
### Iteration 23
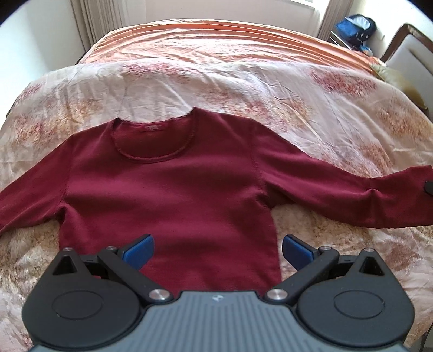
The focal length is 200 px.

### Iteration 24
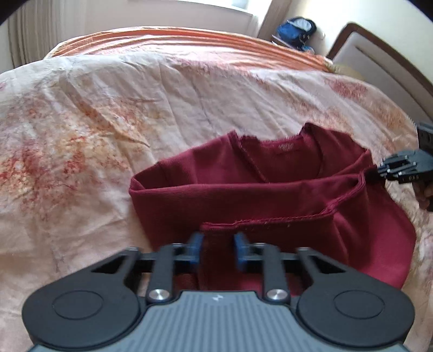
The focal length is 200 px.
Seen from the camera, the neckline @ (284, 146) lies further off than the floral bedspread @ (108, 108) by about 0.066 metres.
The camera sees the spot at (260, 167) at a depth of 0.228 metres.
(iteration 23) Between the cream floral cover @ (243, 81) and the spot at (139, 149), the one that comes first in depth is the spot at (139, 149).
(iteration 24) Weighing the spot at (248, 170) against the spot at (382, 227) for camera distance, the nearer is the spot at (248, 170).
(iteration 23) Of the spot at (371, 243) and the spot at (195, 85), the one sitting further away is the spot at (195, 85).
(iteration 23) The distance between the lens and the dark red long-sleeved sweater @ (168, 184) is 0.333 metres.
